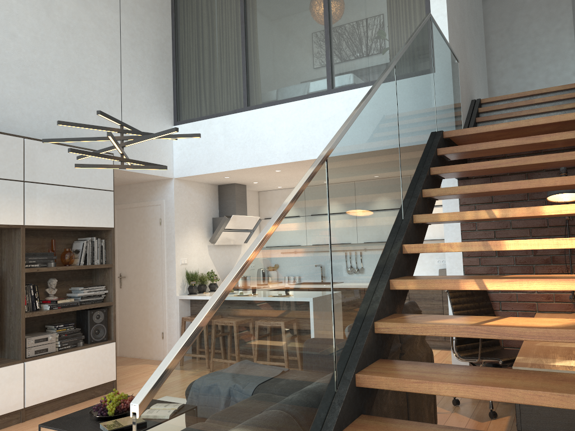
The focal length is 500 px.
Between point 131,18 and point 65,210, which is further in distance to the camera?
point 131,18

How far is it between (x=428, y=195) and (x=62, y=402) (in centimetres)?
380

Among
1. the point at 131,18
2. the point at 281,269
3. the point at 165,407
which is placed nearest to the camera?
the point at 165,407

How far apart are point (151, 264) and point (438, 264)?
4057 mm

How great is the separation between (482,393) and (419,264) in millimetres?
5705

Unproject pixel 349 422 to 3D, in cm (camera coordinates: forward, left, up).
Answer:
(195, -24, -81)

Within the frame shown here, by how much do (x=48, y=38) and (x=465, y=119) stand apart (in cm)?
448

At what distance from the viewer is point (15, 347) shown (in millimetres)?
4341

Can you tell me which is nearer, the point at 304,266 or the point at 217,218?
the point at 304,266

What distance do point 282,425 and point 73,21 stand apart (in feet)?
17.2

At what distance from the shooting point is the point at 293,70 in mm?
5829

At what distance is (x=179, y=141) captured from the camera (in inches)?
259

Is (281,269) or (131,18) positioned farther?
(131,18)

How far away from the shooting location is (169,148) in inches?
259

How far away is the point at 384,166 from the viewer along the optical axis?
2689 millimetres

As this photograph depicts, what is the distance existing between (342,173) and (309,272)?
21.2 inches

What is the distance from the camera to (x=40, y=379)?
442 centimetres

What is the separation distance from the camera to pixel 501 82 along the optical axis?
8.49 meters

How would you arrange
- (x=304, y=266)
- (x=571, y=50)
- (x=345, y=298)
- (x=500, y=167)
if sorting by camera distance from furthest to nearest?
(x=571, y=50), (x=500, y=167), (x=345, y=298), (x=304, y=266)

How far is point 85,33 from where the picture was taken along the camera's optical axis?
5511 millimetres

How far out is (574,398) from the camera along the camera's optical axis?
1651 mm

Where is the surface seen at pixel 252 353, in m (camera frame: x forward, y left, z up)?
(1.48, 0.10, -0.41)

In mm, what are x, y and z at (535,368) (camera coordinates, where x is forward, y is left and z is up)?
(2488, -1239, -767)
